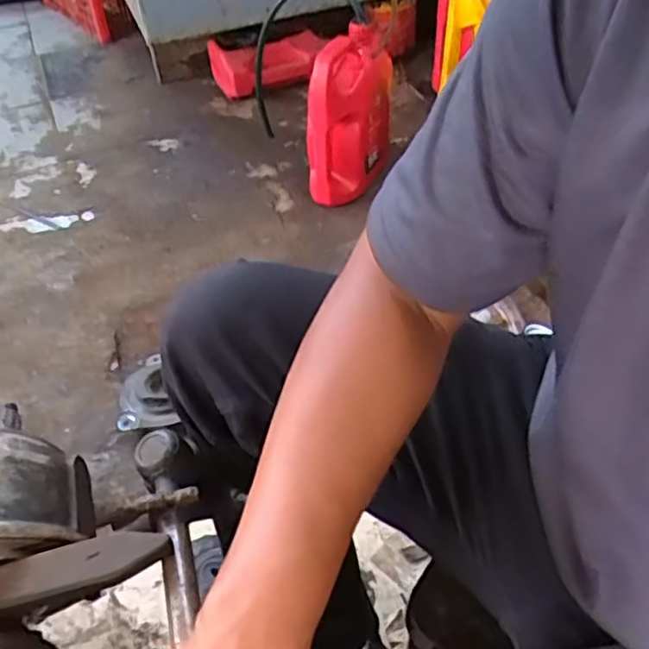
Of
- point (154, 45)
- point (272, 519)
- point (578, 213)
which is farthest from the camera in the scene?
point (154, 45)

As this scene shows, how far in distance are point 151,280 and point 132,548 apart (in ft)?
2.370

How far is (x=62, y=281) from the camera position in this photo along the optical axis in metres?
1.129

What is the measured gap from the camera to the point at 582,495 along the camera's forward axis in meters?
0.361

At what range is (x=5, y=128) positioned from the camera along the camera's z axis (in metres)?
1.470

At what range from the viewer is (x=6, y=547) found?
0.433 metres

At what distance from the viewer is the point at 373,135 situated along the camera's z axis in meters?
1.174

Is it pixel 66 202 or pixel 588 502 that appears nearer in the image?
pixel 588 502

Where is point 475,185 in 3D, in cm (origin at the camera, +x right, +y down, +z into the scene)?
(7.2, -6.7, 31.8)

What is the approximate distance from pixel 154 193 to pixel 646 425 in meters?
1.097

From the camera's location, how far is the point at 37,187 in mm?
1296

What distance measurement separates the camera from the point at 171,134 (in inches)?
55.73

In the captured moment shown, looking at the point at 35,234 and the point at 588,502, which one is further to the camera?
the point at 35,234

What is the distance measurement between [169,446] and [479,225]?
29.6cm

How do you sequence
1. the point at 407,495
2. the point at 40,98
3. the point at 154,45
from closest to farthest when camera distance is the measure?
the point at 407,495, the point at 154,45, the point at 40,98

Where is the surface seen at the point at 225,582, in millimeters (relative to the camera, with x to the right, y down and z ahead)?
(-47, 124, 316)

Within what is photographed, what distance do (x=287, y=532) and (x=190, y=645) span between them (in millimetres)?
70

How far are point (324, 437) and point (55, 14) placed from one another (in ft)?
5.946

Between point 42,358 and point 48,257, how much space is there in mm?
261

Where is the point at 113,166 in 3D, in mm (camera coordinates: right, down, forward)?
(-419, -313, 1314)

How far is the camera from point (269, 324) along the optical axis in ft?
1.525

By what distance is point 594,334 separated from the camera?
11.75 inches

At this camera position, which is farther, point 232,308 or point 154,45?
point 154,45
